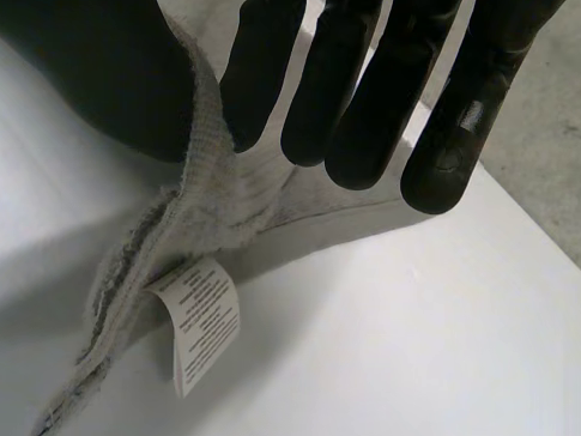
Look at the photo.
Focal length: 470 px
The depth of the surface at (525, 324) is 39.4 cm.
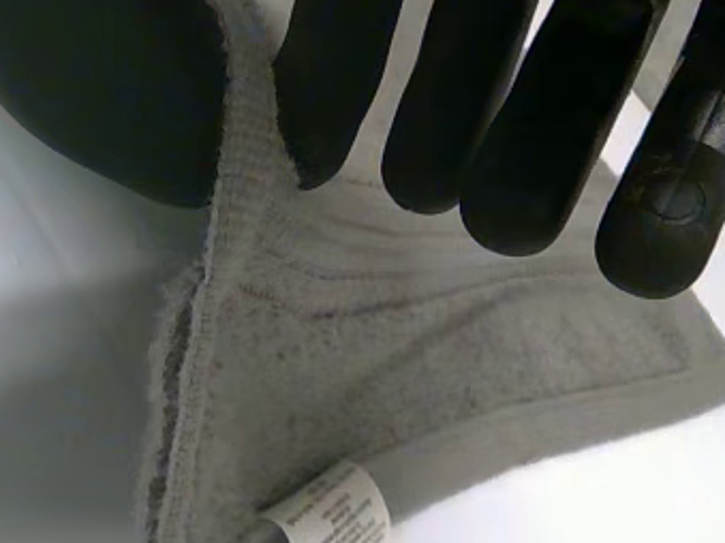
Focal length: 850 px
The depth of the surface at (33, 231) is 20.2 cm.
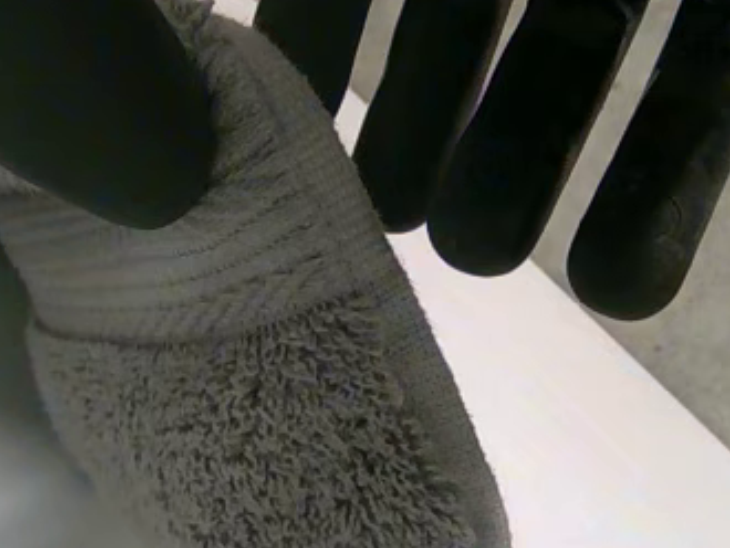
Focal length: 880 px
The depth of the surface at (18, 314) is 29.8 cm.
